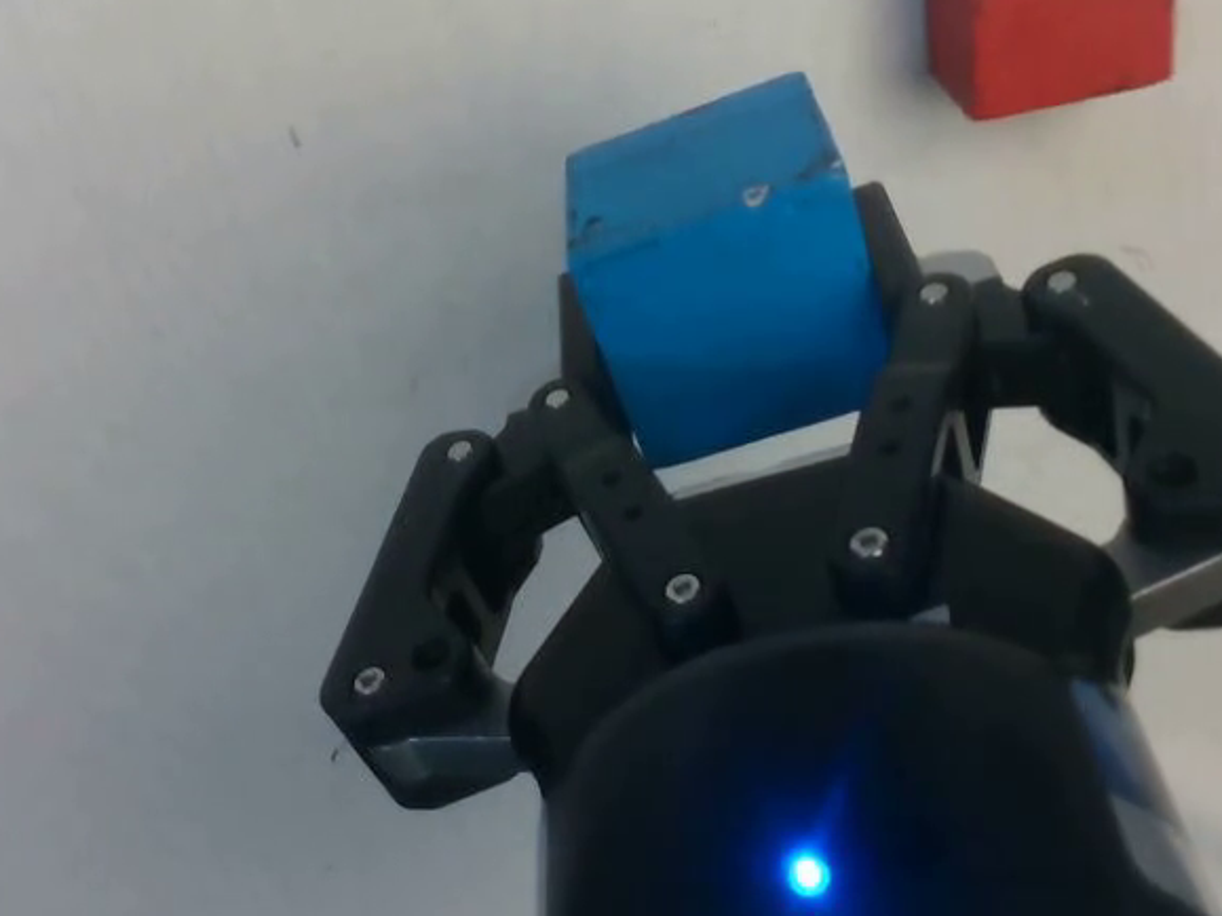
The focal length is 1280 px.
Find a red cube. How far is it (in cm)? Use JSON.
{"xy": [1039, 22], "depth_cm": 31.5}
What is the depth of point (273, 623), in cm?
47.9
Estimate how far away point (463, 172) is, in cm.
38.5
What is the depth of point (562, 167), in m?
0.38
